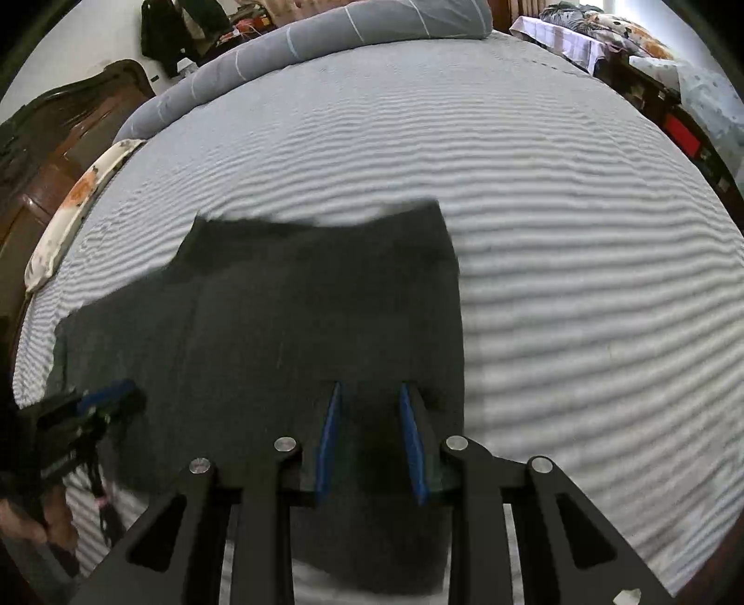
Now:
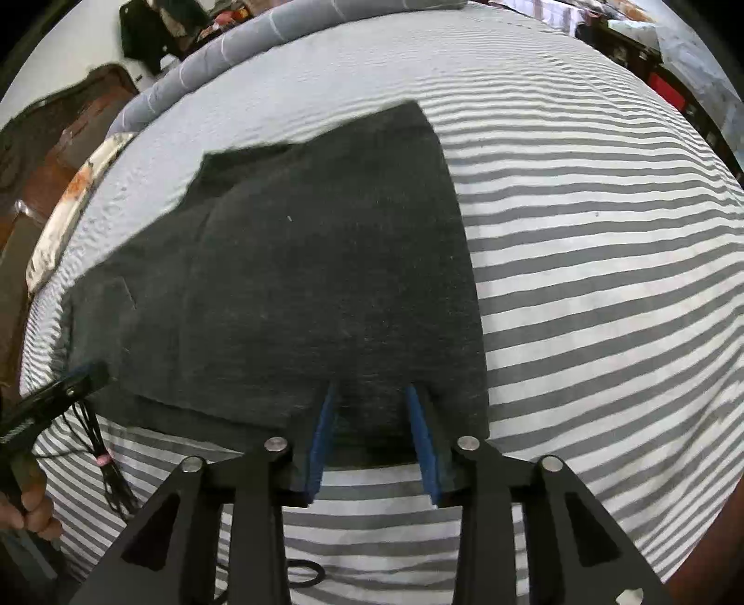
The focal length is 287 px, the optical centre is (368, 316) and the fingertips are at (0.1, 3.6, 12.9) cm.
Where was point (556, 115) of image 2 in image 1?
[586, 204]
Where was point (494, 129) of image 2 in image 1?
[520, 228]
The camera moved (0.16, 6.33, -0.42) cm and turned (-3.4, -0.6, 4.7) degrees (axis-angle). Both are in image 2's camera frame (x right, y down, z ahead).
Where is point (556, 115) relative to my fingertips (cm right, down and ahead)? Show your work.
Same point in image 1: (586, 204)
Lens distortion: too large to triangulate
Estimated depth ≈ 15.9 cm
Right of the camera ≈ 16.1 cm
Down from the camera ≈ -17.2 cm
Offset = (right, down, depth) - fingertips = (16.1, -17.2, 15.9) - (0.1, 3.6, 12.9) = (16.0, -20.8, 3.0) cm
Between the fingers? no
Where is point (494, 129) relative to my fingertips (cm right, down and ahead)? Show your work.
Same point in image 1: (520, 228)
Lens distortion: too large to triangulate
Estimated depth ≈ 16.5 cm
Right of the camera ≈ 9.5 cm
Down from the camera ≈ -14.0 cm
Offset = (right, down, depth) - fingertips = (9.5, -14.0, 16.5) - (0.1, 3.6, 12.9) = (9.4, -17.6, 3.6) cm
Between the fingers? no
